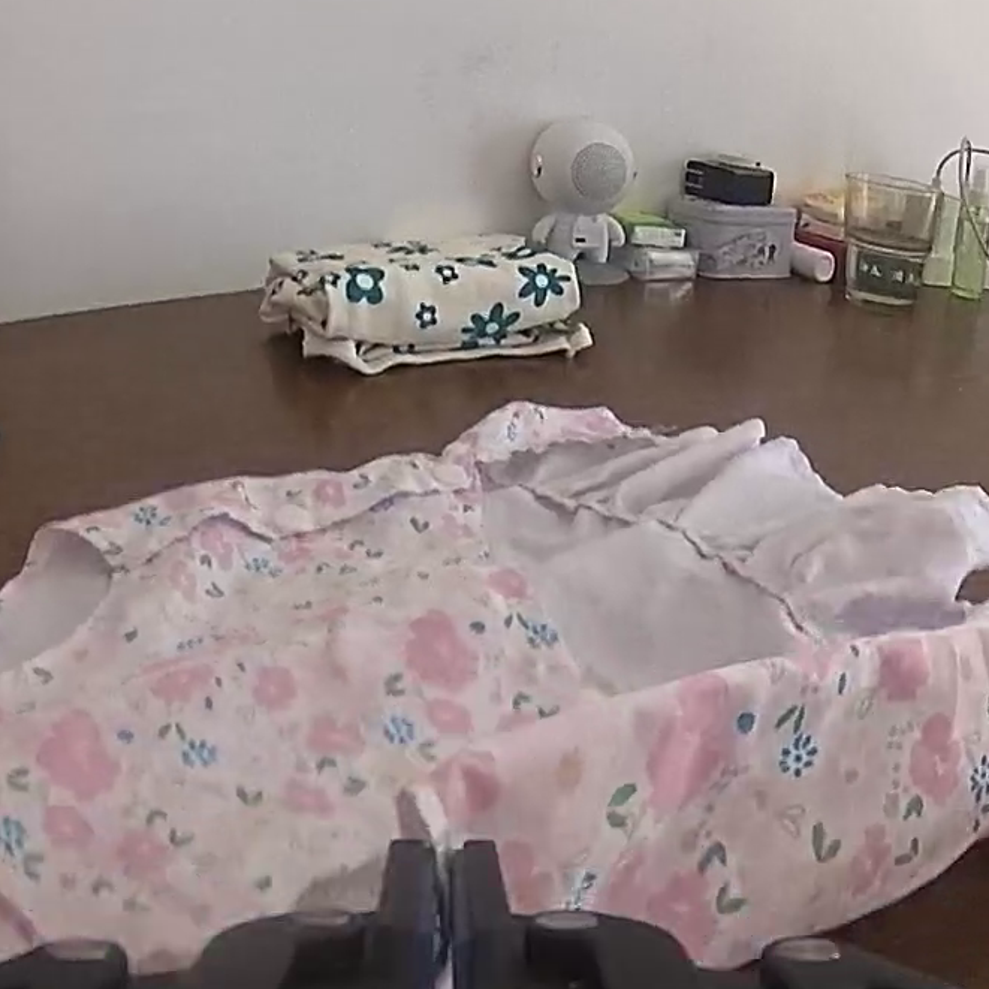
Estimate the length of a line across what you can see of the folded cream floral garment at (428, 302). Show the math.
Real span ~ 20.2 cm
Edges: (261, 318), (582, 288)
Span in the image = sqrt((582 - 261)**2 + (318 - 288)**2) = 322 px
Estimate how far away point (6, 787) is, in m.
0.28
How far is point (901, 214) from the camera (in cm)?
86.2
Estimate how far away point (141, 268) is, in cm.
77.7
